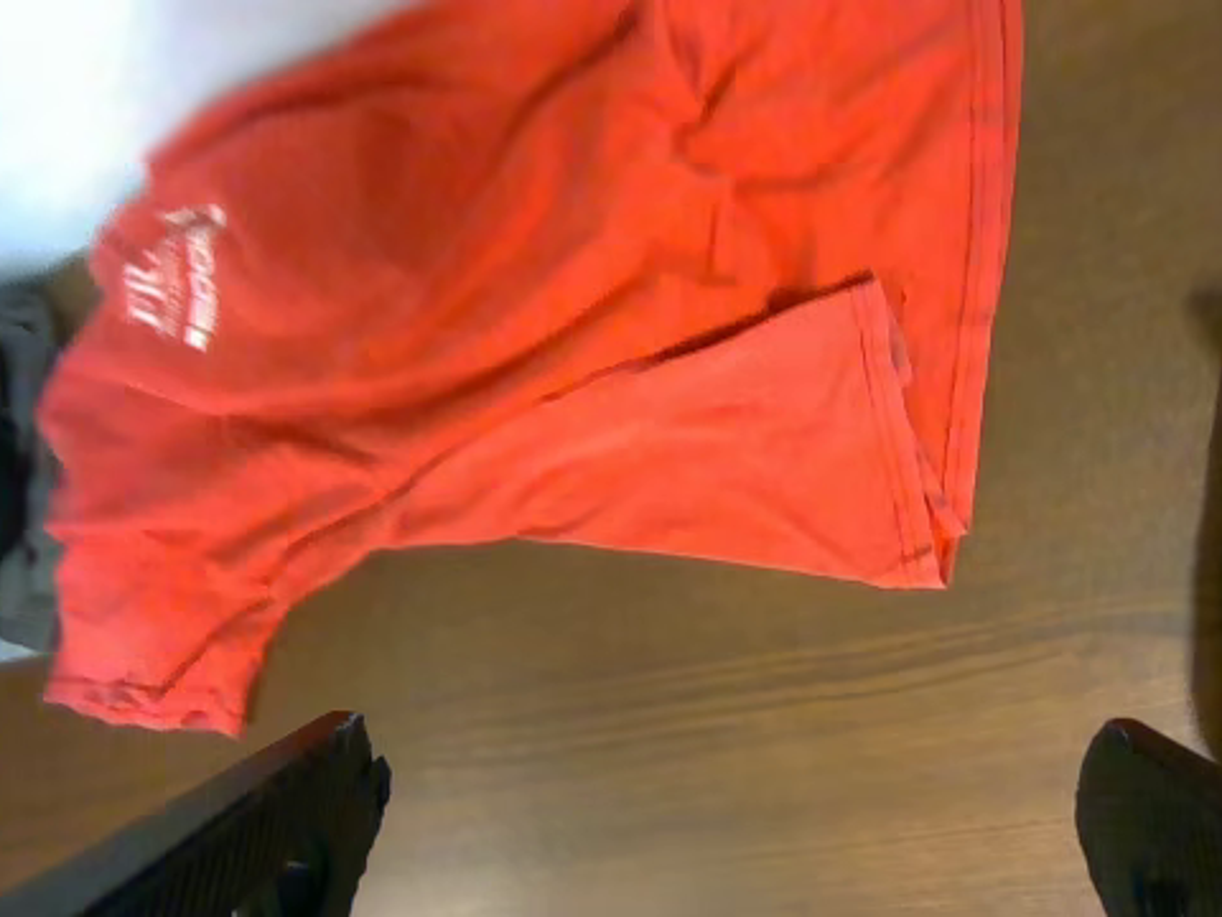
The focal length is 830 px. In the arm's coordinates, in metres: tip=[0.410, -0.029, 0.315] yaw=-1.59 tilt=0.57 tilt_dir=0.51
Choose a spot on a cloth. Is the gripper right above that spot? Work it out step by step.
Cloth: pixel (551, 271)
Spot straight below the gripper: (933, 564)
Offset right in the image ≈ -0.203 m
Offset up in the image ≈ 0.154 m
Image right, in the arm's axes = (cos(yaw), sin(yaw)) = (cos(-1.59), sin(-1.59)) = (-0.019, -1.000)
Image up, in the arm's axes = (-sin(yaw), cos(yaw)) = (1.000, -0.019)
Move = offset right * image right + offset up * image up = -0.203 * (-0.019, -1.000) + 0.154 * (1.000, -0.019) = (0.158, 0.200) m
Goal = tip + move = (0.410, -0.029) + (0.158, 0.200) = (0.568, 0.171) m
Distance to move = sqrt(0.158^2 + 0.200^2) = 0.255 m
Lined up (within 0.02 m)? 0.255 >= 0.02, so no
